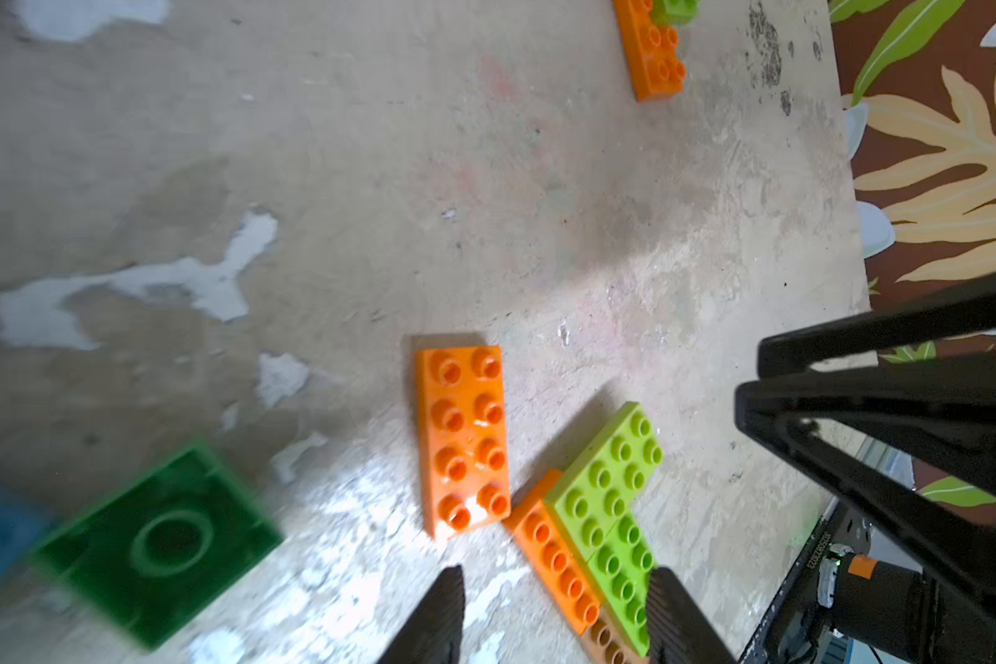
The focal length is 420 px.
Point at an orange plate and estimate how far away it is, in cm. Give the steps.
Pixel: (460, 375)
Edge pixels: (419, 446), (506, 441)
Span in pixels = sqrt((506 - 419)^2 + (446 - 441)^2) = 87 px
Physical span ≈ 3.2 cm
Distance = focal length * physical span / span in pixels = 420 * 3.2 / 87 = 15.4 cm
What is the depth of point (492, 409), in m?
0.158
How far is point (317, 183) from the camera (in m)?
0.133
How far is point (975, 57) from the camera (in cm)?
39.7
